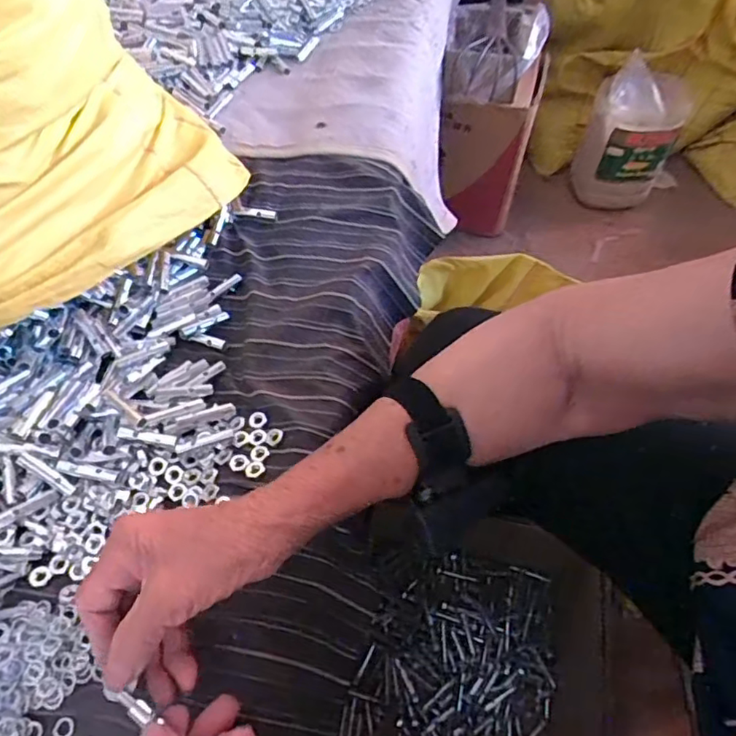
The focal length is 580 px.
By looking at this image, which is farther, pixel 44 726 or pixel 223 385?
pixel 223 385

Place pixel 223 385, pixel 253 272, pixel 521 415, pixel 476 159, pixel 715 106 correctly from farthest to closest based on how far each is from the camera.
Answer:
1. pixel 715 106
2. pixel 476 159
3. pixel 253 272
4. pixel 223 385
5. pixel 521 415

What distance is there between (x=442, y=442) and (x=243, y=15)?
664 mm

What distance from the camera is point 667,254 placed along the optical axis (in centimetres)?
124.5

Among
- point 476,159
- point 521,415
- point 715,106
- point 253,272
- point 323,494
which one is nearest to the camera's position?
point 323,494

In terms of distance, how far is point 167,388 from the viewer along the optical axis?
18.23 inches

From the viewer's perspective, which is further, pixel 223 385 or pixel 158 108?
pixel 158 108

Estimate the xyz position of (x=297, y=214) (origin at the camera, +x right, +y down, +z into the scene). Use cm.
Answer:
(-7.1, -15.4, 57.7)

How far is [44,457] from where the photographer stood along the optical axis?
418 millimetres

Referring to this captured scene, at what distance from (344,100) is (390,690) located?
71.1 centimetres

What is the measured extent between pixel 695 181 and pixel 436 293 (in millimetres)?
844

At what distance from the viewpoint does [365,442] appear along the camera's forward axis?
13.45 inches

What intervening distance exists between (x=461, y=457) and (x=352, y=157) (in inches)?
15.07

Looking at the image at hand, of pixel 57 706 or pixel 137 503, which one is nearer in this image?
pixel 57 706

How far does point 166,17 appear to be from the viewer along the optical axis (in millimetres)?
728

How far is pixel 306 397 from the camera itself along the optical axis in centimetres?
45.7

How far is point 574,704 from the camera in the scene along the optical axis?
70.7 centimetres

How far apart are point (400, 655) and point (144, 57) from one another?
801 millimetres

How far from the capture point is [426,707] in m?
0.693

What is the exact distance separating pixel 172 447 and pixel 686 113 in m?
1.139

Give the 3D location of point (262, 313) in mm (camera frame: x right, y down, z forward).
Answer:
(-92, -47, 502)

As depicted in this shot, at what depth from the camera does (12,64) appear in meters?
0.392

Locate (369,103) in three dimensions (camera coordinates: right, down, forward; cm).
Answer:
(0.1, -30.7, 66.7)
